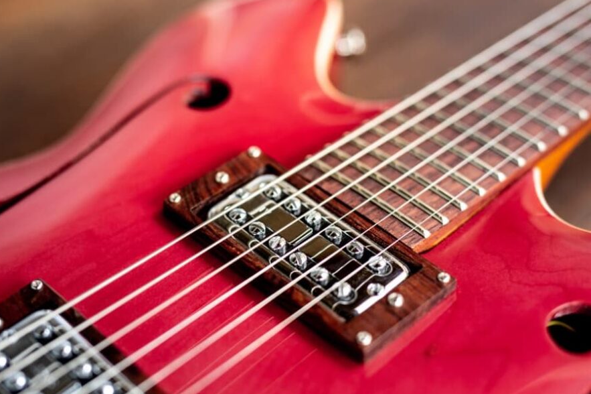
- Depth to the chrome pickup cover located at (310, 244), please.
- approx. 41.9 centimeters
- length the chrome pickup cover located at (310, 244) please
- approx. 6.4 centimeters
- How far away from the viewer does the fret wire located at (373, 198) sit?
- approx. 43.9 centimeters
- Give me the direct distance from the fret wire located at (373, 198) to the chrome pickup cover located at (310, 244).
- approx. 3.5 centimeters
